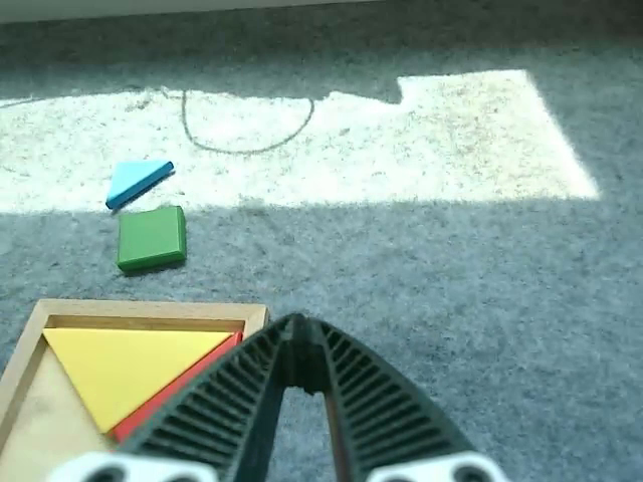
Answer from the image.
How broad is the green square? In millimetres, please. 36
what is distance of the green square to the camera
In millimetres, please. 255
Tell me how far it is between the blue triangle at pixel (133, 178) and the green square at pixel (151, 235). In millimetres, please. 50
